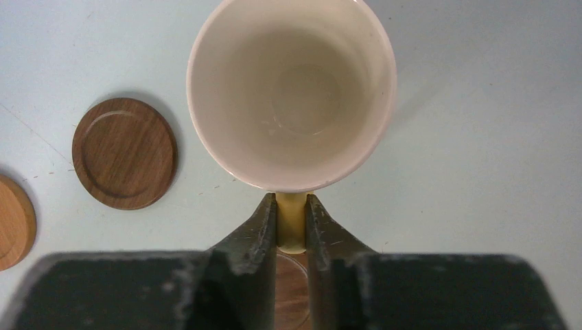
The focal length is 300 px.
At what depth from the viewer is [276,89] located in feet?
0.518

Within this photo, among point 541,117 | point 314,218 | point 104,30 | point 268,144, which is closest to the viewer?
point 314,218

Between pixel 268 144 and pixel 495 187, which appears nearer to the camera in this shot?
pixel 268 144

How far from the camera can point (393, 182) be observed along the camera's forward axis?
21.8 centimetres

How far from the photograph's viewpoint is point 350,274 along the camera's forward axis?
4.5 cm

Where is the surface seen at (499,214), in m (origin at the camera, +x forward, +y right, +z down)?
(0.212, 0.150, 0.035)

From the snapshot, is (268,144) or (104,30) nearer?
(268,144)

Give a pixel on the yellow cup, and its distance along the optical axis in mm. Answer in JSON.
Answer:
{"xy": [292, 90], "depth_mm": 159}

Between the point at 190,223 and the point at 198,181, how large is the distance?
0.035 metres

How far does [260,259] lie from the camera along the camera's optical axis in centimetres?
7.9

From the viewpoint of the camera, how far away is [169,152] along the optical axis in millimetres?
231

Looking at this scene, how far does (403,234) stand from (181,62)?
0.215 meters

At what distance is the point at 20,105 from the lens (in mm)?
247

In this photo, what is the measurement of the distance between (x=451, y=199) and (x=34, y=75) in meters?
0.347

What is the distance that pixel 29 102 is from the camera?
0.246 m

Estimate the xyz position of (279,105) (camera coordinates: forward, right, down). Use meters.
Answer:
(0.159, -0.007, -0.033)

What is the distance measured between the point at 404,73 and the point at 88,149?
254 millimetres

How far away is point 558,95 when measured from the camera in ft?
0.657
